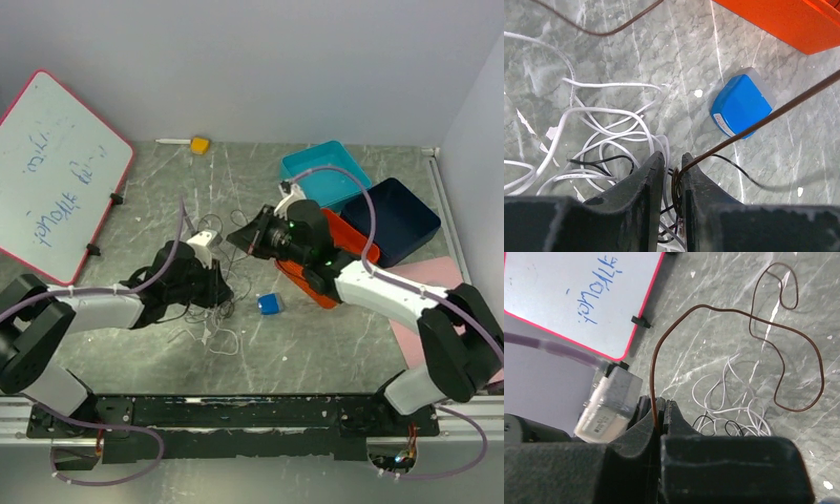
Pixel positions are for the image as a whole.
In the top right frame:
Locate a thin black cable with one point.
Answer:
(609,159)

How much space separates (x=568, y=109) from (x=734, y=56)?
0.482 feet

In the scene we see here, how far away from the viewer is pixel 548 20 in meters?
0.157

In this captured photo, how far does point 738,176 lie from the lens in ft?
0.719

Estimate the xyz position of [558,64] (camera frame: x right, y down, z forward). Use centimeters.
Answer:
(-7.2, -3.9, 15.9)

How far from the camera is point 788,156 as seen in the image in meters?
0.248

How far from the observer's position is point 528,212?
0.111 ft

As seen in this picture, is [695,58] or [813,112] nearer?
[695,58]

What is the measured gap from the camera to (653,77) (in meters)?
0.186

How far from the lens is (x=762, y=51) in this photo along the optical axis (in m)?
0.237

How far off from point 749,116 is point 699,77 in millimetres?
52

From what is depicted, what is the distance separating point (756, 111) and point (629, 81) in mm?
106

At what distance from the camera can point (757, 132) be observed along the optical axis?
23.1cm

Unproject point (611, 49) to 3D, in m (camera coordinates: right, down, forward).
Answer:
(-0.042, -0.054, 0.173)

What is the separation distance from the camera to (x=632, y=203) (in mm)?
74

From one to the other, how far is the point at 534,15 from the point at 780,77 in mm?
217

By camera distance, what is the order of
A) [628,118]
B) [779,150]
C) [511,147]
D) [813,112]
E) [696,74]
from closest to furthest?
1. [511,147]
2. [628,118]
3. [696,74]
4. [779,150]
5. [813,112]

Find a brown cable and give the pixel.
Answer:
(805, 95)
